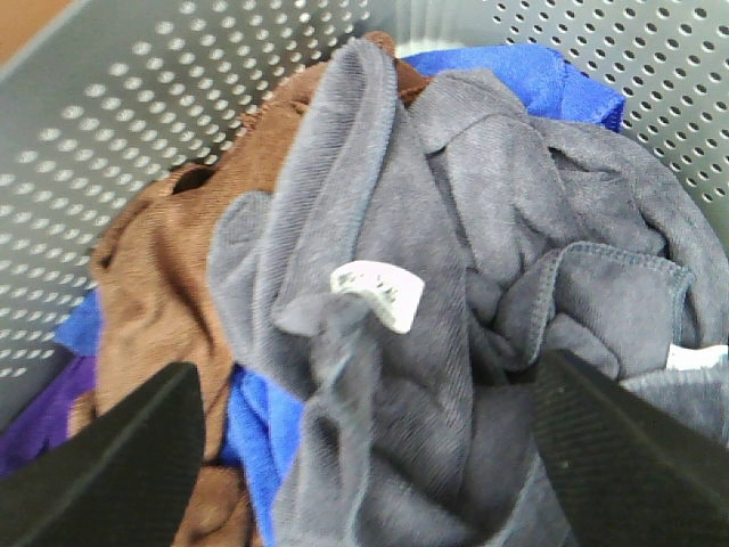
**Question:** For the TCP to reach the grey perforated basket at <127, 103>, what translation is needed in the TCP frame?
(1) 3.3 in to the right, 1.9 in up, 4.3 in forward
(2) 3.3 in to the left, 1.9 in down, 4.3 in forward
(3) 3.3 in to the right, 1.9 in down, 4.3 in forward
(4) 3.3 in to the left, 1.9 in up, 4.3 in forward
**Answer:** (4) 3.3 in to the left, 1.9 in up, 4.3 in forward

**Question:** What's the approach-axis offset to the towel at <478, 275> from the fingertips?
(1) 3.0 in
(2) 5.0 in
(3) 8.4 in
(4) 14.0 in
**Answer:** (2) 5.0 in

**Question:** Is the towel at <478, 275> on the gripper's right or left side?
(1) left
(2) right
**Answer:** (2) right

